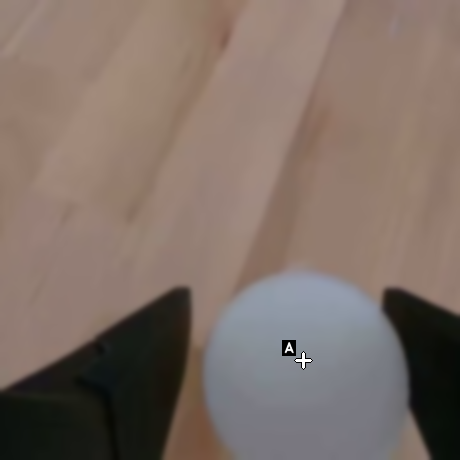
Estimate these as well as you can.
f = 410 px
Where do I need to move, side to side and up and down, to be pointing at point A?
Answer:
Right by 0.000 m / down by 0.002 m
